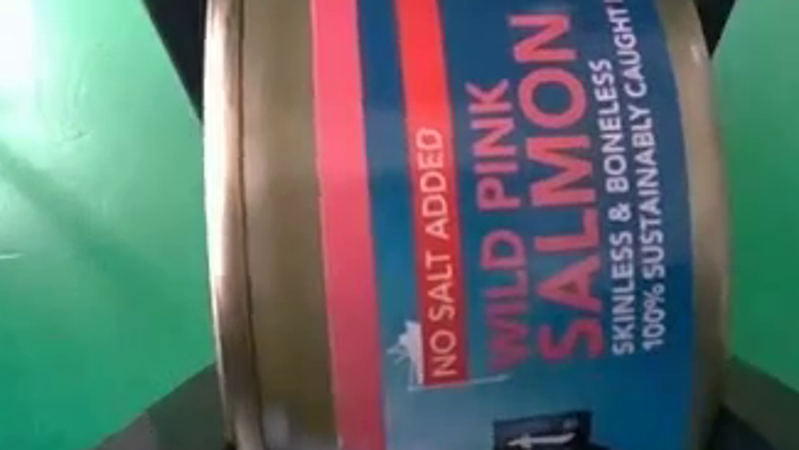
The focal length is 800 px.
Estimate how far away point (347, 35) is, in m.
0.069
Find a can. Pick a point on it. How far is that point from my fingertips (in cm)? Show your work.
Where the fingertips would meet: pixel (465, 352), depth ≈ 11.0 cm
Can: pixel (458, 232), depth ≈ 6.5 cm
Ahead = object depth − fingertip depth = 6.5 − 11.0 = -4.5 cm
Right of the fingertips ≈ -0.5 cm
Down from the fingertips ≈ -1.8 cm
Total distance = √(ahead² + right² + down²) = √((-4.5)² + (-0.5)² + (-1.8)²) = 4.9 cm
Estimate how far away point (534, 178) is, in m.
0.066
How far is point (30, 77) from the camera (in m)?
0.276
